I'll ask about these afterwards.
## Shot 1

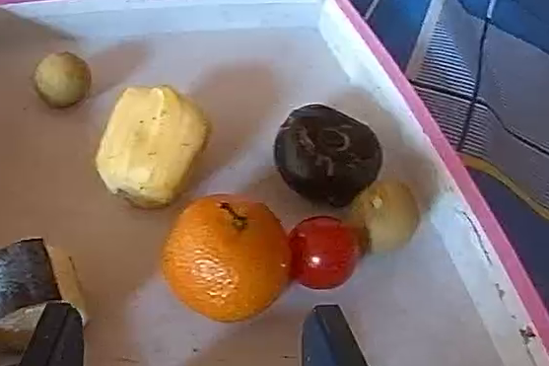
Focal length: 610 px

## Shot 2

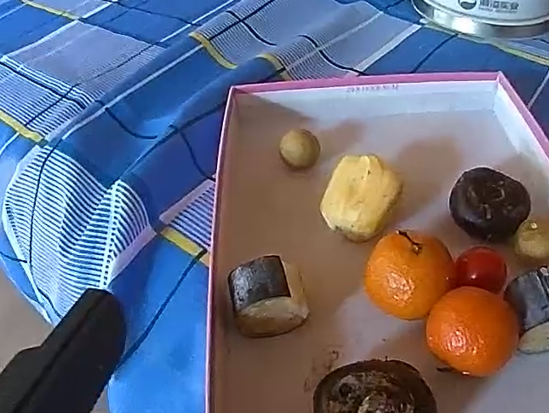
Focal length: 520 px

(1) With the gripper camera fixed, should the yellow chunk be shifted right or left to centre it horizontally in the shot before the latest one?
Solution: right
